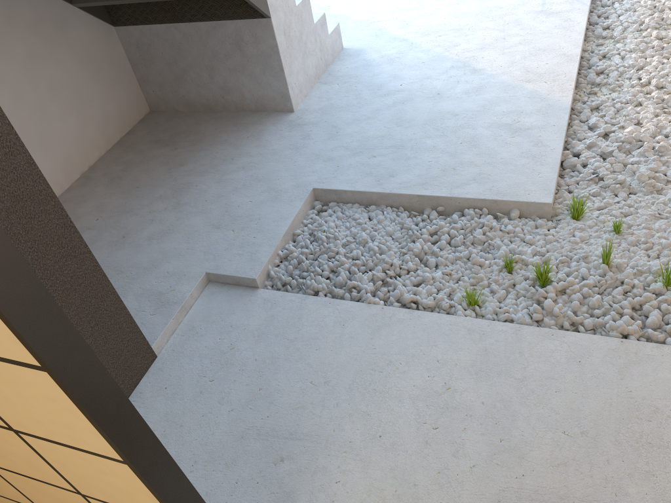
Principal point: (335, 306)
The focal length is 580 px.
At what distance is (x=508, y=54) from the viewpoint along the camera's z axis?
12.2 ft

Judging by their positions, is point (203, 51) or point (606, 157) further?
point (203, 51)

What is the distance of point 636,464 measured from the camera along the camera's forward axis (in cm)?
178

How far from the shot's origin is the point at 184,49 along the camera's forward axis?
364cm

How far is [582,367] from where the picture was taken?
2.06m

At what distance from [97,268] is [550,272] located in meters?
1.80

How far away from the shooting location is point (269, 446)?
2.06 meters

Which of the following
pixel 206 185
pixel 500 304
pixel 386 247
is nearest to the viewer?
pixel 500 304

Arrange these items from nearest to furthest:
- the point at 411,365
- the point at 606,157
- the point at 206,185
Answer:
1. the point at 411,365
2. the point at 606,157
3. the point at 206,185

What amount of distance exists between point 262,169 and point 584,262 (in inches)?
70.4

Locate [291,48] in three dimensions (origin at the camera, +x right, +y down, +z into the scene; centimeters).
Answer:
(-27, -158, 356)

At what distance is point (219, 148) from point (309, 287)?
142cm

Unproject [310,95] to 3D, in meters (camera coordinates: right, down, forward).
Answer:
(-0.17, -1.39, 3.82)

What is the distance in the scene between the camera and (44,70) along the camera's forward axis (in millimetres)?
3286

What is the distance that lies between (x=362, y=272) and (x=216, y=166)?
1.30 metres

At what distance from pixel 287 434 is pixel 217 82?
2.60m

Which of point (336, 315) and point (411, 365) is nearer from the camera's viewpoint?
point (411, 365)

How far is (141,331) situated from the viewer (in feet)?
8.26

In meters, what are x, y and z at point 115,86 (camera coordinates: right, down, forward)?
(-1.44, -1.44, 3.78)

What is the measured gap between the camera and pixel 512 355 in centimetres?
215

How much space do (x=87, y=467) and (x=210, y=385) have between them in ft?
4.02

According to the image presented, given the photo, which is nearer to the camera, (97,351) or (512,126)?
(97,351)

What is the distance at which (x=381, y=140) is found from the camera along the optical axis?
129 inches
